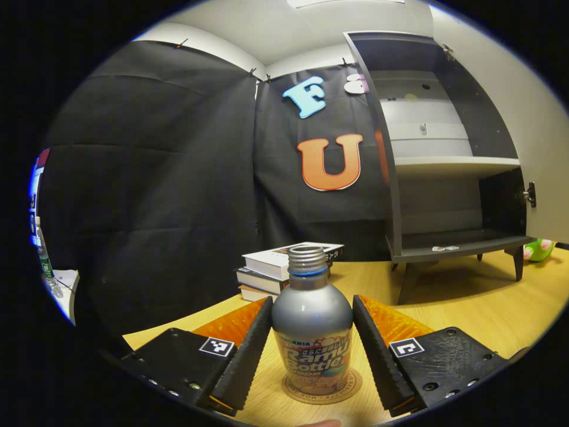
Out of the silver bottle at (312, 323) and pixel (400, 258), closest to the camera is the silver bottle at (312, 323).
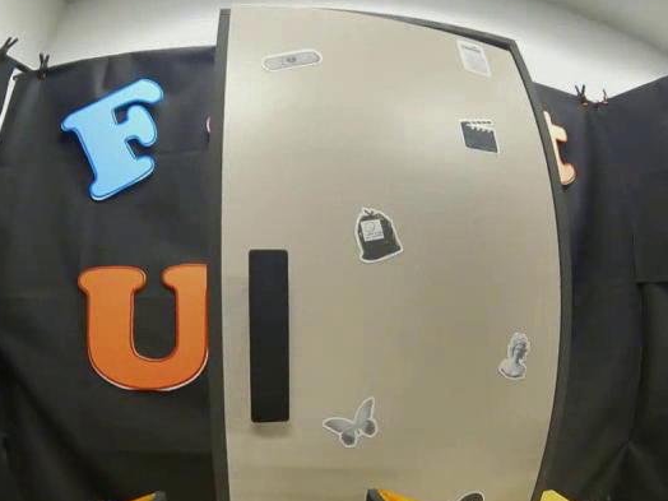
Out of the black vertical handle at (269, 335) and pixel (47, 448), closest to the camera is the black vertical handle at (269, 335).
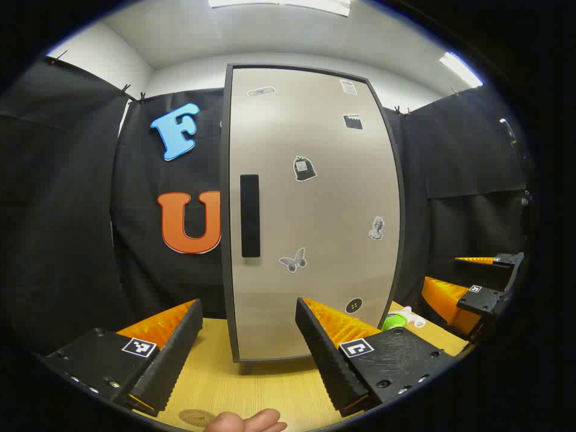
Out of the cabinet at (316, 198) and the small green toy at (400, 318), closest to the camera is the cabinet.
